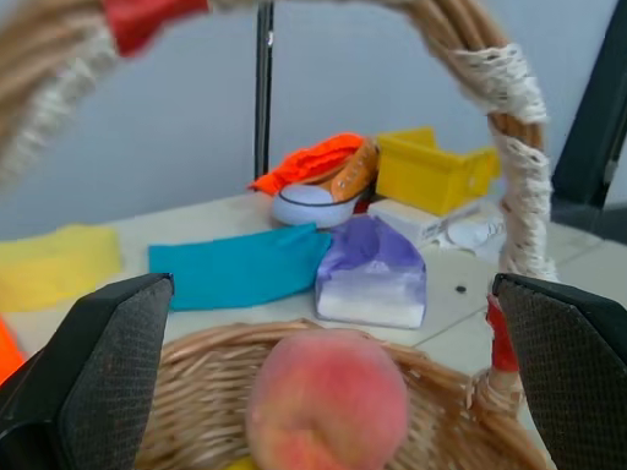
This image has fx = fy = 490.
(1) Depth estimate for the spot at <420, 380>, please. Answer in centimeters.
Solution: Estimated at 22.3 centimeters.
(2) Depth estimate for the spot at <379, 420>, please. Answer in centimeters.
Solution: Estimated at 17.7 centimeters.
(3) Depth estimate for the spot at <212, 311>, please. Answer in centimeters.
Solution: Estimated at 41.9 centimeters.
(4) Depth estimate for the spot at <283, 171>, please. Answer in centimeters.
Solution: Estimated at 65.0 centimeters.
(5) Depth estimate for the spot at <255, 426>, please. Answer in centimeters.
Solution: Estimated at 19.0 centimeters.
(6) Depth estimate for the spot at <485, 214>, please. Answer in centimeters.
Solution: Estimated at 65.7 centimeters.
